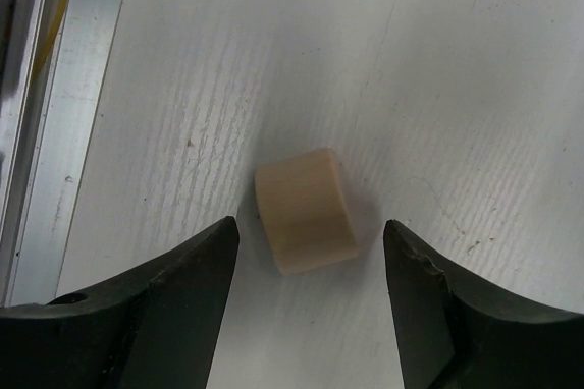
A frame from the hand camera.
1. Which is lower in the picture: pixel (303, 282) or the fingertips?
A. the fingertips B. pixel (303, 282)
B. pixel (303, 282)
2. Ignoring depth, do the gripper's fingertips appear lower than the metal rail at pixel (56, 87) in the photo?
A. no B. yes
B. yes
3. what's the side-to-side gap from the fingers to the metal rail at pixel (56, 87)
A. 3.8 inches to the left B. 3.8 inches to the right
A. 3.8 inches to the left
